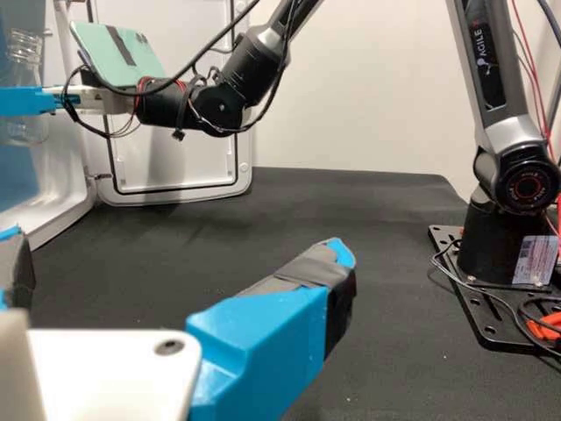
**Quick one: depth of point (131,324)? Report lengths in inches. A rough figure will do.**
15

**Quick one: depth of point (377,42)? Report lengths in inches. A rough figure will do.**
31

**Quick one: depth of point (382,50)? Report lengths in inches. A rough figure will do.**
31

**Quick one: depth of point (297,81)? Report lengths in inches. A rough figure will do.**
32

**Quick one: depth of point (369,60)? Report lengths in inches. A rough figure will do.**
32

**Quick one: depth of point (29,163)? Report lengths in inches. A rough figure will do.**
24

